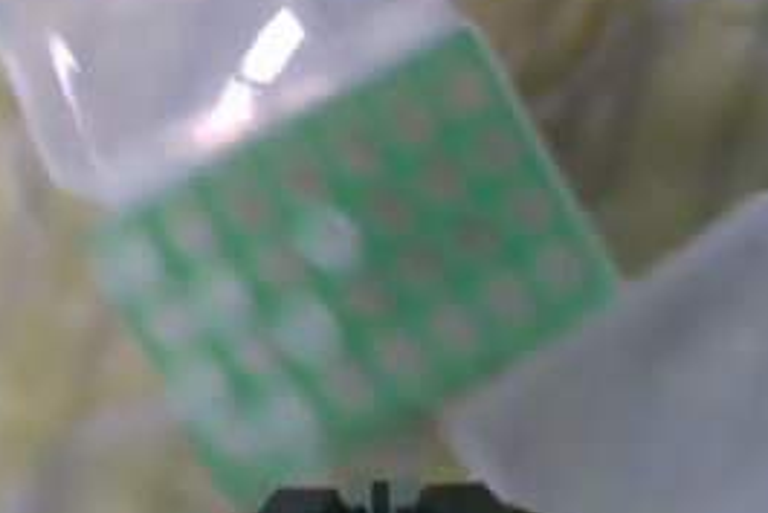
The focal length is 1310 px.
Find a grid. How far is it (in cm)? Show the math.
Pixel: (375, 256)
Edge pixels: (164, 376), (546, 157)
Apparent span = √((546 - 164)² + (376 - 157)²) = 440 px
Physical span ≈ 11.7 cm
Depth = focal length · physical span / apparent span = 1310 · 11.7 / 440 = 34.8 cm
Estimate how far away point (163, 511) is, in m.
0.489
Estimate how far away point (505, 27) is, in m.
0.487
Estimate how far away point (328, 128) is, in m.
0.352
